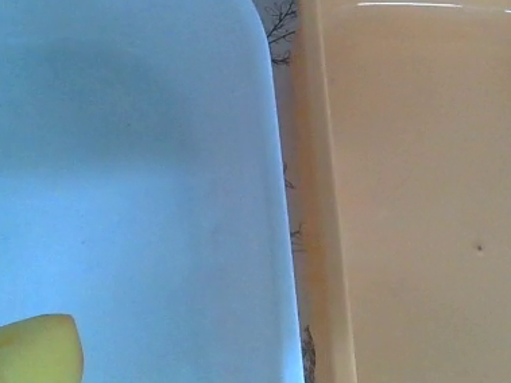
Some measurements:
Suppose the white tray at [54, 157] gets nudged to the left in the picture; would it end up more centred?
No
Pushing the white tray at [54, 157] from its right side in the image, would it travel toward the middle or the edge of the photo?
The edge
